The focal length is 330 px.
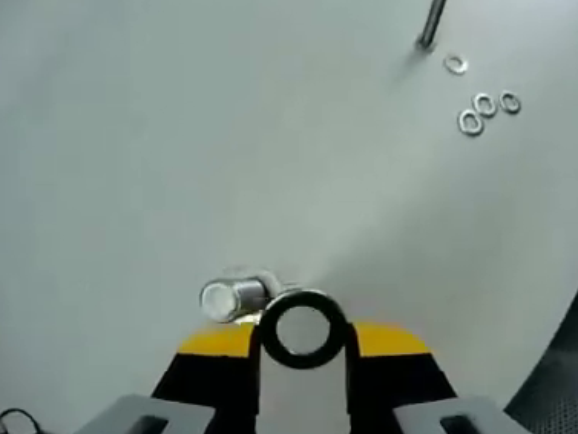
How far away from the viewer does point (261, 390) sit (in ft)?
0.582

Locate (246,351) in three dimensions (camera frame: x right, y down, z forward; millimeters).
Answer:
(-13, 40, 90)

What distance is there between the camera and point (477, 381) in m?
0.162

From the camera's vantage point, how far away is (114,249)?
20.5cm

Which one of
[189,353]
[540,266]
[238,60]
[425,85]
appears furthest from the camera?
[238,60]

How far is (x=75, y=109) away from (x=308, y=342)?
268 mm

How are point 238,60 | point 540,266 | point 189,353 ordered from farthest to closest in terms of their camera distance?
point 238,60
point 540,266
point 189,353

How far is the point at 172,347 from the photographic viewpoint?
18.9 cm

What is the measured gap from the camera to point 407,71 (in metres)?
0.205

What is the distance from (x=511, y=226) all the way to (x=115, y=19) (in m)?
0.395

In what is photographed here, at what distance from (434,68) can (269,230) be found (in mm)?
166

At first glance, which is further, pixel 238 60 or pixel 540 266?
pixel 238 60

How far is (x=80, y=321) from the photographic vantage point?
0.198 meters

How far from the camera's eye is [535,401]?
0.150 metres

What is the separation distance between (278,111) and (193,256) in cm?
11.0

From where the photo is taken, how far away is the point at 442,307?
17.4cm

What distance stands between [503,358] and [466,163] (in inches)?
5.21

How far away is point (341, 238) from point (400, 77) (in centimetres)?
12.1

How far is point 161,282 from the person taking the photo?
0.197m

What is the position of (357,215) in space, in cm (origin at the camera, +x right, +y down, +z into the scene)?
(4.1, -0.1, 19.1)

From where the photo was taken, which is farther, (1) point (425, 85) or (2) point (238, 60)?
(2) point (238, 60)

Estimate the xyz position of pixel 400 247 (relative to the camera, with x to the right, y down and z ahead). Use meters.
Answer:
(0.066, 0.019, 0.184)

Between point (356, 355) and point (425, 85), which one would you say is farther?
point (425, 85)
